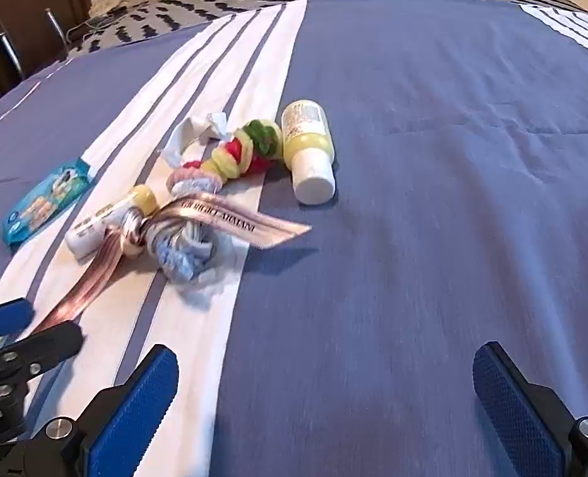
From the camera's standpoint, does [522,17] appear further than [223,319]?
Yes

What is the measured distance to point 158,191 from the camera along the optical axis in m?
0.260

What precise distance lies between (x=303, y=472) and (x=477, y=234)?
13.2cm

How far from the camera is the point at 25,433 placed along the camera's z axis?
0.444ft

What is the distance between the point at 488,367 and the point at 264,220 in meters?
0.115

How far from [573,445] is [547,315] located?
0.090 metres

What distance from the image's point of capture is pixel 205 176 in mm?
221

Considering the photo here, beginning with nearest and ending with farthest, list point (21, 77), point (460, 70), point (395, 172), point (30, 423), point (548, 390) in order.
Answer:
point (548, 390)
point (30, 423)
point (395, 172)
point (460, 70)
point (21, 77)

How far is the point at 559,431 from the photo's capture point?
60 mm

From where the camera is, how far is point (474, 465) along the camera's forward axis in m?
0.103

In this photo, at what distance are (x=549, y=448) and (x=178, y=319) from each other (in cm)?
15.5

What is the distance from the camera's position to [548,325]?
0.129 metres

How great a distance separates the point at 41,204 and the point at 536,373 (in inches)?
13.19

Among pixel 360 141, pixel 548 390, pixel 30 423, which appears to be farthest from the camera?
pixel 360 141

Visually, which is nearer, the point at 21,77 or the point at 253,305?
the point at 253,305

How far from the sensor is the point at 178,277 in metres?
0.167

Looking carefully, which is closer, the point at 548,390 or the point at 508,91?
the point at 548,390

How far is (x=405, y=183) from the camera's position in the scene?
21.4cm

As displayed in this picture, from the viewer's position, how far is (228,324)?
0.164 meters

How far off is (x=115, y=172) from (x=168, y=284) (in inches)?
6.12

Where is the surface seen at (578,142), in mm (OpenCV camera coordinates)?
(217, -76, 235)

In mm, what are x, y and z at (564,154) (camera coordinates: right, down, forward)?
(192, -61, 224)

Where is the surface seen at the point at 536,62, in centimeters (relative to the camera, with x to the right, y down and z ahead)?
(28.2, -21.1, 36.0)
